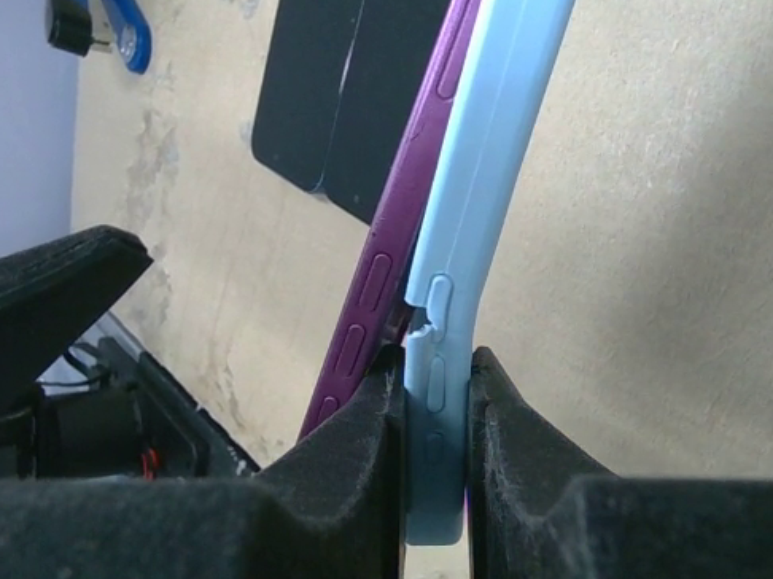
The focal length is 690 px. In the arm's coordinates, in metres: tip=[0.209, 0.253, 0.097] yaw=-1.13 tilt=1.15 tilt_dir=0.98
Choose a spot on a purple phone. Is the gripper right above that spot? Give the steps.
Purple phone: pixel (374, 317)
Going straight down, the gripper lands at: (656, 341)
Error right in the image ≈ 0.017 m, after correcting for the viewing angle (in raw pixels, the point is left of the landing spot)
Error up in the image ≈ 0.011 m
Image right, in the arm's axes = (cos(yaw), sin(yaw)) = (cos(-1.13), sin(-1.13)) = (0.427, -0.904)
Image up, in the arm's axes = (-sin(yaw), cos(yaw)) = (0.904, 0.427)
Move = error right × image right + error up × image up = 0.017 × (0.427, -0.904) + 0.011 × (0.904, 0.427) = (0.017, -0.011) m
Goal = tip + move = (0.209, 0.253) + (0.017, -0.011) = (0.226, 0.242) m
Length of the move = √(0.017² + (-0.011)²) = 0.02025 m
Lined up (within 0.02 m)? 0.02025 ≥ 0.02, so no
